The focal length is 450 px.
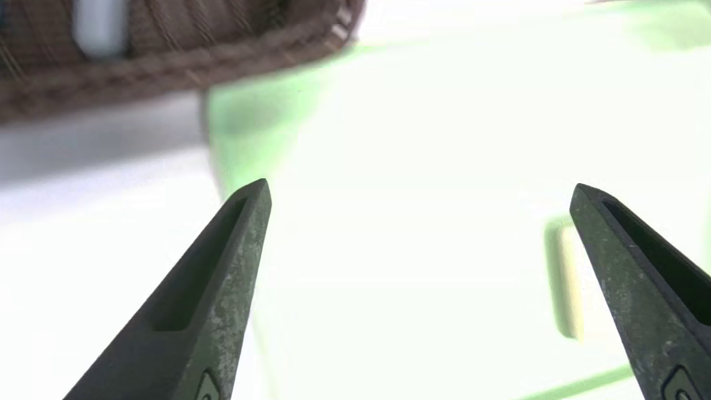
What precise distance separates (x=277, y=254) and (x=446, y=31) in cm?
18.7

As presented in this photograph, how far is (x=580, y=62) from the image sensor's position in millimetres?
310

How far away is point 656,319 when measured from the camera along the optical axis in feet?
0.266

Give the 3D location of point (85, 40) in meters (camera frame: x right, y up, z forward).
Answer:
(-0.149, 0.088, 0.255)

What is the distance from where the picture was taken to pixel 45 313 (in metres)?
0.277

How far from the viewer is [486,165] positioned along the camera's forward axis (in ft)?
0.994

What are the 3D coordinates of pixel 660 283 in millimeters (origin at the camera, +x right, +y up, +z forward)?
(59, -16, 82)

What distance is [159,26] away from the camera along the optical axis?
274 mm

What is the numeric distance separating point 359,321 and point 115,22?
0.230 metres

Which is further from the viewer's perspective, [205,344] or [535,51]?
[535,51]

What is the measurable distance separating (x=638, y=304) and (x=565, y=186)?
241 mm

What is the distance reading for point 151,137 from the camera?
28.3cm

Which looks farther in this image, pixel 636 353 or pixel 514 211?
pixel 514 211

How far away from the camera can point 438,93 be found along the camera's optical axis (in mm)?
299

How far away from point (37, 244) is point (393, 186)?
0.219m

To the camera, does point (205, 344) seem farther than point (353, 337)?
No

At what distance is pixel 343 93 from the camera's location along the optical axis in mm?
293
